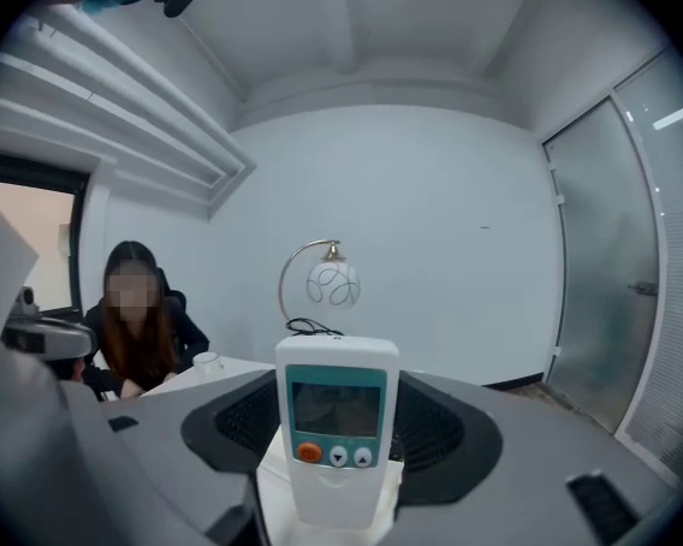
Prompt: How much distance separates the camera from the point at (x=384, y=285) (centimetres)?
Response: About 125.0 cm

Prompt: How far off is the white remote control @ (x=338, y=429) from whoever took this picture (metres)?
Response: About 0.065 m

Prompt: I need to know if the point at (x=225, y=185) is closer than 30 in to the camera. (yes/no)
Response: No

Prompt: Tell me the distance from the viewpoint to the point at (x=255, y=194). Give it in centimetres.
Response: About 137.1 cm

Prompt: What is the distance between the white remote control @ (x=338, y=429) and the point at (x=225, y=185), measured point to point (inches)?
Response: About 75.6 in

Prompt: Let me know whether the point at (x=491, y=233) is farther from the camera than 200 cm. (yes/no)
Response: No

